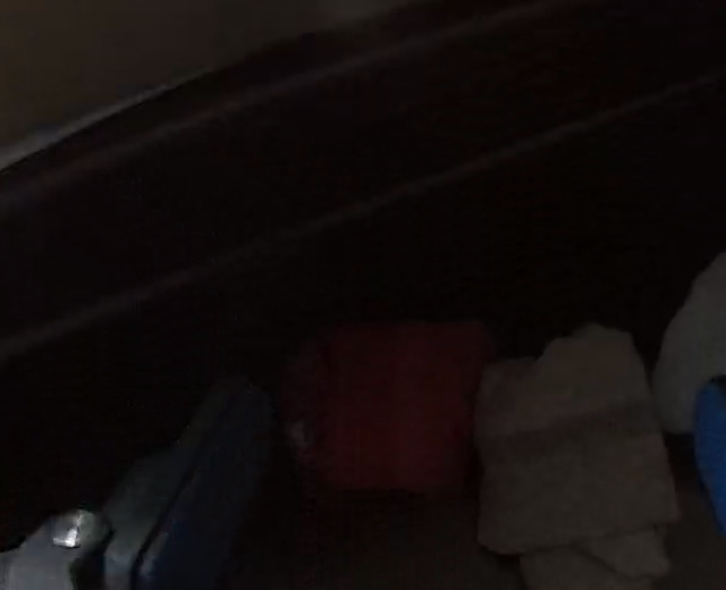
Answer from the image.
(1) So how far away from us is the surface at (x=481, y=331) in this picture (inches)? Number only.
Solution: 9.7
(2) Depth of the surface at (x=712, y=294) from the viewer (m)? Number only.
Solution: 0.229
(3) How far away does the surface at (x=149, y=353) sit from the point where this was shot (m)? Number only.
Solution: 0.269
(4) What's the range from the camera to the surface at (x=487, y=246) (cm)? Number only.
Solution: 26.6
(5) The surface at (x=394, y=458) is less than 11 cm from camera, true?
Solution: no
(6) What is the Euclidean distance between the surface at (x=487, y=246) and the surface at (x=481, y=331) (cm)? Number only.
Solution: 3.8
